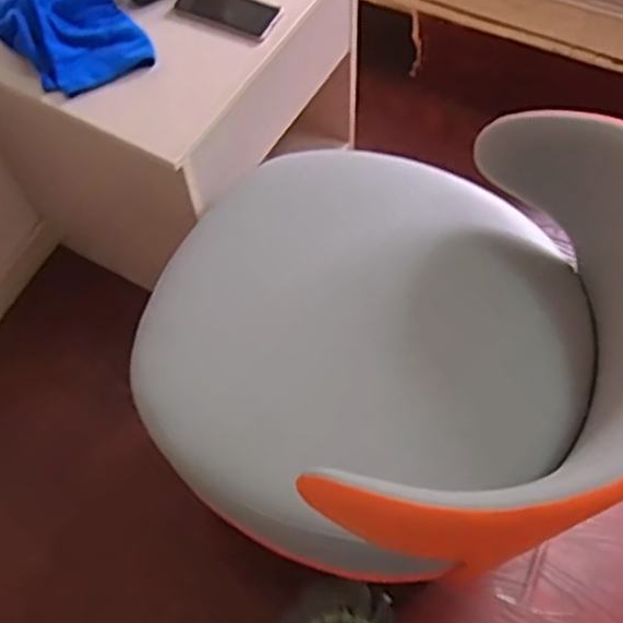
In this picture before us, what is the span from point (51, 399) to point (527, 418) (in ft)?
3.13

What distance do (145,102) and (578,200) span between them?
631 mm

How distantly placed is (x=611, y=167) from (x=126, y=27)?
2.451 ft

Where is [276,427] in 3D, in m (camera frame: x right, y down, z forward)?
(-0.047, 0.155, 1.030)

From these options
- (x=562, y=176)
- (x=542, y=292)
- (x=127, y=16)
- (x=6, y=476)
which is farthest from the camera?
(x=6, y=476)

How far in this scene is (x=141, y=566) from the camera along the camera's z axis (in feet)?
4.75

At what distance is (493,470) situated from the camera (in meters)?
1.00

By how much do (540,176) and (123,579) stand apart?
3.441 feet

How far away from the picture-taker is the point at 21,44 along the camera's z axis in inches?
44.76

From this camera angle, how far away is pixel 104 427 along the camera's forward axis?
155.2 centimetres

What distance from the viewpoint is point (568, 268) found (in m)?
1.10

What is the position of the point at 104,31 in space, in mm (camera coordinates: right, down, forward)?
(-315, -427, 1169)

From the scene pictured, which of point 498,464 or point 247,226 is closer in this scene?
point 498,464

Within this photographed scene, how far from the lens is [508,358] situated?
104.6 cm

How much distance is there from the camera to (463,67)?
5.730 feet

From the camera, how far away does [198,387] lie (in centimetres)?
103.6

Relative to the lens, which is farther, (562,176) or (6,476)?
(6,476)

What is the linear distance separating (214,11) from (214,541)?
917 millimetres

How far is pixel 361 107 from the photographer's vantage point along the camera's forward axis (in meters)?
1.85

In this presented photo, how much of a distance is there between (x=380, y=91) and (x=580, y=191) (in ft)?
3.11

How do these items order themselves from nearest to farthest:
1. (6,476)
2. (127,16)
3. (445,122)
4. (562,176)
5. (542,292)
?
(562,176)
(542,292)
(127,16)
(6,476)
(445,122)

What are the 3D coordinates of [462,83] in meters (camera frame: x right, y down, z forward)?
(0.353, -0.535, 1.781)

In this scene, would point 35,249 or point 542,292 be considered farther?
point 35,249
